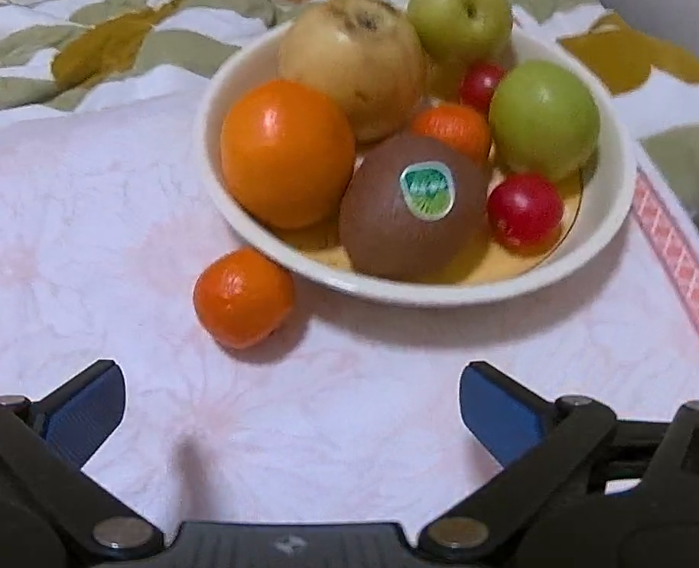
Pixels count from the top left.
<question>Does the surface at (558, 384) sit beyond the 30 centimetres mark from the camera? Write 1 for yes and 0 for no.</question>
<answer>0</answer>
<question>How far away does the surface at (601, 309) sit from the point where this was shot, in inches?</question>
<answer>It's about 8.8 inches away.</answer>
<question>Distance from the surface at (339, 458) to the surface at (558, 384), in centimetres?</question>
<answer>Somewhere around 8.7 centimetres.</answer>
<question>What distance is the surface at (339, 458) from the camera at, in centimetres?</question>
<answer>I'd estimate 19.2 centimetres.</answer>
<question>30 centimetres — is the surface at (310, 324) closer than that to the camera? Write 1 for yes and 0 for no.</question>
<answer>1</answer>
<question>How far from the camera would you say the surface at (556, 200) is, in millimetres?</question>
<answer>Roughly 222 millimetres.</answer>
